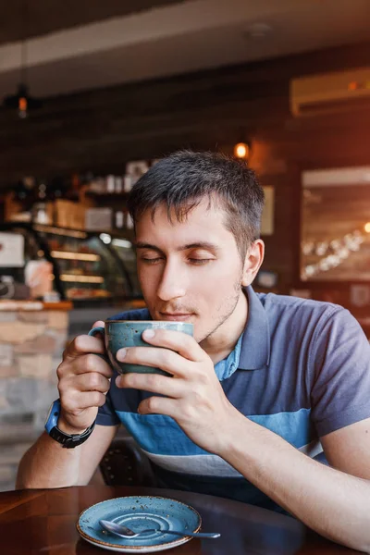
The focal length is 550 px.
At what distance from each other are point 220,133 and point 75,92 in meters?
2.15

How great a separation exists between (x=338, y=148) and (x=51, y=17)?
3.26 m

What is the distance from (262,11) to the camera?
4.92 meters

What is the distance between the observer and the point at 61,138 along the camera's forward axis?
7.11 metres

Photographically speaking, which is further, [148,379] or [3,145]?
[3,145]

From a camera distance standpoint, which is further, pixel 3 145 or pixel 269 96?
pixel 3 145

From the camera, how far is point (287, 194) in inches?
228

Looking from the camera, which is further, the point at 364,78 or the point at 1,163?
the point at 1,163

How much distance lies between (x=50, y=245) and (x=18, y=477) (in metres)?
3.88

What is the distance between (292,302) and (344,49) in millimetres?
4909

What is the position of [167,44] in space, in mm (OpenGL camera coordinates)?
(-174, 2367, -5594)

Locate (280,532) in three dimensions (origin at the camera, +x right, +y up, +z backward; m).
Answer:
(0.16, -0.42, -0.91)

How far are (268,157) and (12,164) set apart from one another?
3617 mm

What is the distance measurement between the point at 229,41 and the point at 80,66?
182cm

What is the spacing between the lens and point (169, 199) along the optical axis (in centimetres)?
117

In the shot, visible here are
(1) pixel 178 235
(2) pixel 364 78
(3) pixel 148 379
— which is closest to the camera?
(3) pixel 148 379

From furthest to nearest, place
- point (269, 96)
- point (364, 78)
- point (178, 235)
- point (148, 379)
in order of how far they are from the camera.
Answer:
point (269, 96) → point (364, 78) → point (178, 235) → point (148, 379)

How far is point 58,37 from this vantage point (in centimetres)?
604

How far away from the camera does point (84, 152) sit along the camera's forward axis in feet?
22.8

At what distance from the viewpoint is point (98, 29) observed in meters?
5.80

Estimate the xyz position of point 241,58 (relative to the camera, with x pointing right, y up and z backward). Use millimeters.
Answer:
(611, 2349, -5902)

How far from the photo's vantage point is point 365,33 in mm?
5242

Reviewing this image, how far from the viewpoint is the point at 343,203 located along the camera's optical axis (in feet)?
18.4
